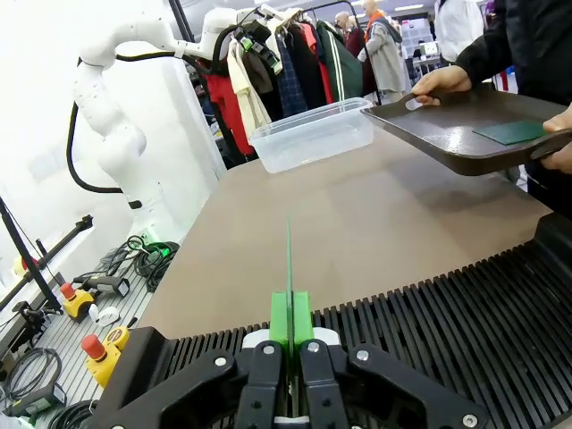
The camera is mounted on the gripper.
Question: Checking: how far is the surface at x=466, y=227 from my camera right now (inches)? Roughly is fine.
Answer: 15 in

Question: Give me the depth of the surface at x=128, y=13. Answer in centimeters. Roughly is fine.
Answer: 74 cm

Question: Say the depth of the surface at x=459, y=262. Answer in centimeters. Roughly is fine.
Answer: 32 cm

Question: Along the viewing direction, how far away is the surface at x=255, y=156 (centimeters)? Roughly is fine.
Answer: 221 cm

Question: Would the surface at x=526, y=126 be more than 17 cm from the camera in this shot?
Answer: Yep

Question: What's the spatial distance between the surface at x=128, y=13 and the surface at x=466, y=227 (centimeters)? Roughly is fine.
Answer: 101 cm

